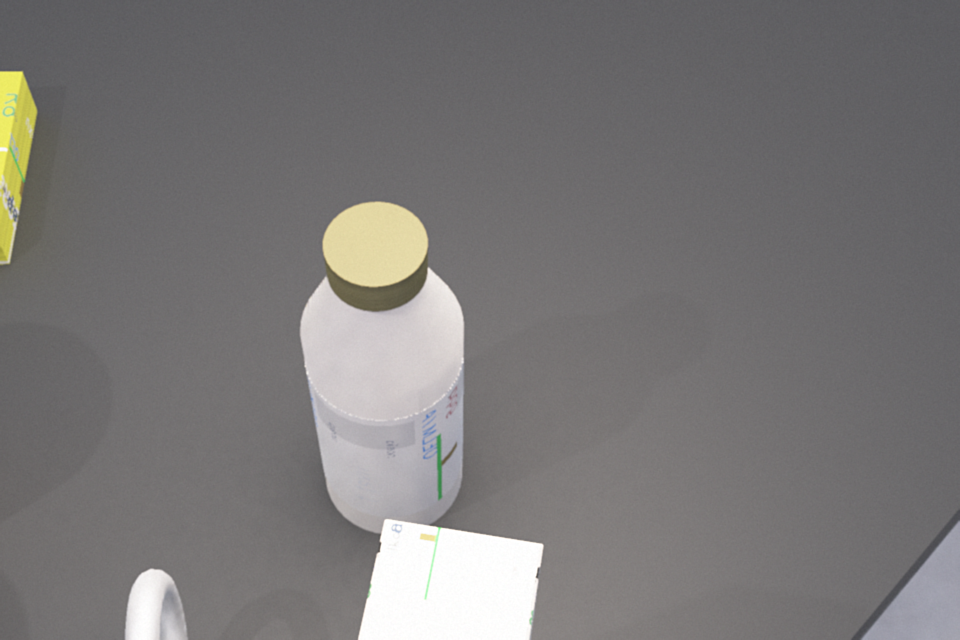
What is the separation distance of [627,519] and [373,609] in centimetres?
19.9

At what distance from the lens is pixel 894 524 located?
50.5 cm

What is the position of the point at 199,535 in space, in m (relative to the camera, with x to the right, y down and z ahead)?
(-0.102, 0.079, 0.499)

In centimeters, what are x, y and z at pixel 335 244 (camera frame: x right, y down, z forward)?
(-4.1, -2.2, 39.2)

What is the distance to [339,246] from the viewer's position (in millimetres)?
392

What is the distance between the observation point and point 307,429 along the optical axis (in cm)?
52.3

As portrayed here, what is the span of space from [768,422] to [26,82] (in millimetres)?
360

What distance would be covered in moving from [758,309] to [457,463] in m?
0.15

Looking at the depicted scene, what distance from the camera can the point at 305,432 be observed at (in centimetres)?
52.2

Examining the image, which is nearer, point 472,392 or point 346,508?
point 346,508

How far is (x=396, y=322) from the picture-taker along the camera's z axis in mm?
402

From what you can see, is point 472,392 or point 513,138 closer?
point 472,392

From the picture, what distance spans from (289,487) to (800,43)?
12.56 inches

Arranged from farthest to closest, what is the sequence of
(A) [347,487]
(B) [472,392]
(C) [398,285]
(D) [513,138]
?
(D) [513,138]
(B) [472,392]
(A) [347,487]
(C) [398,285]

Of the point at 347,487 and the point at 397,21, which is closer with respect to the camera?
the point at 347,487

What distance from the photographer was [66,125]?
0.60m

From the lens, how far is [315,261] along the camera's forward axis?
56.6 centimetres

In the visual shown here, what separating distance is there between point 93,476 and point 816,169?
32.8 centimetres

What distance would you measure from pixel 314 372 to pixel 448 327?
4.4 cm

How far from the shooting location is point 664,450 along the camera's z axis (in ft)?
1.71

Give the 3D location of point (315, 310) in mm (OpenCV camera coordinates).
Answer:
(-50, -3, 417)

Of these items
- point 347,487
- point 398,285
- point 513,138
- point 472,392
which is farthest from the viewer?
point 513,138

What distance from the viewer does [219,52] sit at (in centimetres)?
63.0
